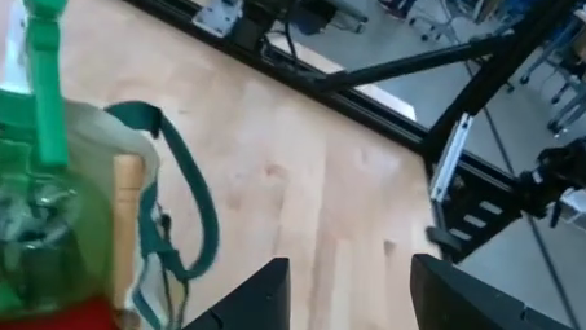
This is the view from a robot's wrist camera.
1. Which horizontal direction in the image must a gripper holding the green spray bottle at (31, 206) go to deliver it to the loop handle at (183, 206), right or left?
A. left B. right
B
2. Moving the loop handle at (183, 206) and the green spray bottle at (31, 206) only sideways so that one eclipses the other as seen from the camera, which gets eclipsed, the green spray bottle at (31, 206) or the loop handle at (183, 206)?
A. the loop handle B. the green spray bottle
A
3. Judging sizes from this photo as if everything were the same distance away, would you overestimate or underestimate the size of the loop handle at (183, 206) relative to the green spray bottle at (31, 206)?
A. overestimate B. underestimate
B
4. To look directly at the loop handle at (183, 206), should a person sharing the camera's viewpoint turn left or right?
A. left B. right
A
